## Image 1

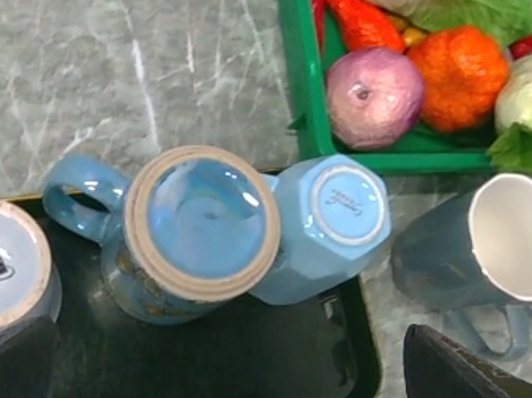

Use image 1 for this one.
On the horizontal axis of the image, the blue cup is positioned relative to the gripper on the right.
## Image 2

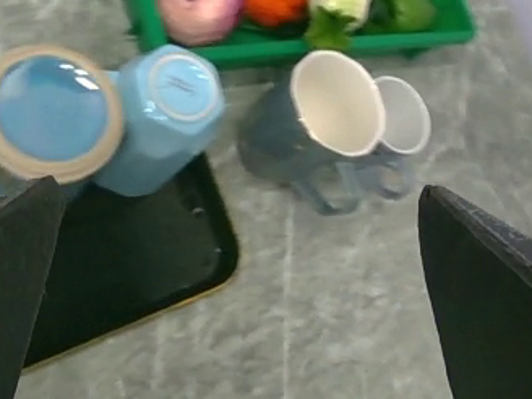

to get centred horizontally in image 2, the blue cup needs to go right.
